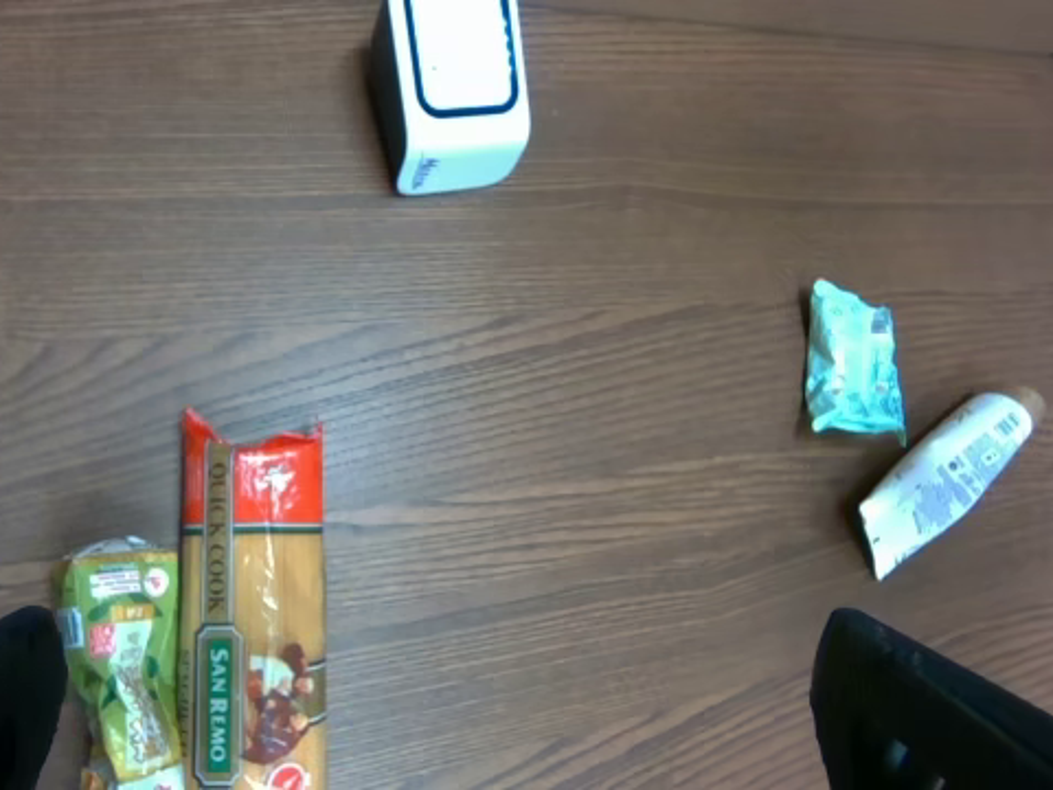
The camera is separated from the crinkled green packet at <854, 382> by fifty-six centimetres.
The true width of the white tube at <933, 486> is six centimetres.
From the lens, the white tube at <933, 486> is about fifty-six centimetres away.
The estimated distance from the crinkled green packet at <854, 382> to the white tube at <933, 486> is ten centimetres.
